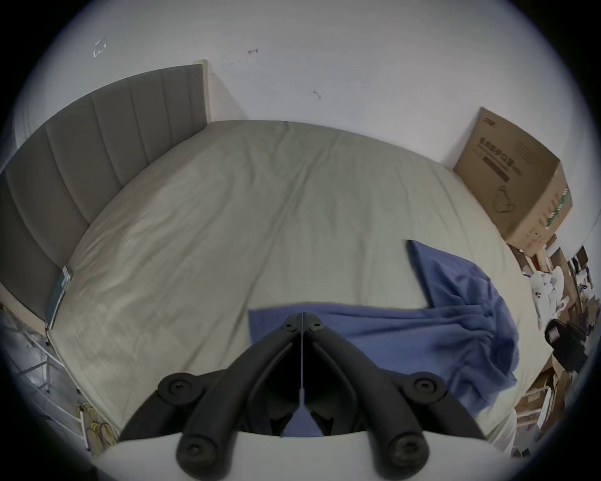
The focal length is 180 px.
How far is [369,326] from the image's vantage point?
0.213 m

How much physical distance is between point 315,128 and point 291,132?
0.163 metres

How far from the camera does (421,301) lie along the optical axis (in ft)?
0.793

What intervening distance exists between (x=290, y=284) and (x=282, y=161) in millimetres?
363

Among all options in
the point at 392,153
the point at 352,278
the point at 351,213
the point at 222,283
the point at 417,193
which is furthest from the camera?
the point at 392,153

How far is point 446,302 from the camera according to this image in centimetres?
23.8

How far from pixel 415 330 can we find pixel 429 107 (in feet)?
3.391

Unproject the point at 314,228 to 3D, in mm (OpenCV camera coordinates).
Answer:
(24, -23, 316)

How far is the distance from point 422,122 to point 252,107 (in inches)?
35.49

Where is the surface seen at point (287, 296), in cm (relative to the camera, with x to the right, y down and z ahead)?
(-1.8, 7.4, 23.2)

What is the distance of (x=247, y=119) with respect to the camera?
0.769 metres

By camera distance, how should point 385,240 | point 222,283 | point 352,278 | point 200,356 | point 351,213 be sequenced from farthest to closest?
point 351,213, point 385,240, point 352,278, point 222,283, point 200,356

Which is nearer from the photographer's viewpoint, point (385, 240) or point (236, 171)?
point (385, 240)

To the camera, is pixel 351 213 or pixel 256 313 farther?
pixel 351 213

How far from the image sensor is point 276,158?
47.7 cm

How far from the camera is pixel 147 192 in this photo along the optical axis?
34.5cm

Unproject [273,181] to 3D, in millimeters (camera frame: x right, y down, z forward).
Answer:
(-63, -139, 397)

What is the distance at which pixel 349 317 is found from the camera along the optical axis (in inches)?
8.66

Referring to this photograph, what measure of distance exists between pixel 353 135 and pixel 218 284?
33.50 inches

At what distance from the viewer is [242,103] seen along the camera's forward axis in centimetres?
71.8

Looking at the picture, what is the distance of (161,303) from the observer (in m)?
0.195

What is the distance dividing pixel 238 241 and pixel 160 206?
23.2 cm

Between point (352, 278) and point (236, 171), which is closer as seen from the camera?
point (352, 278)
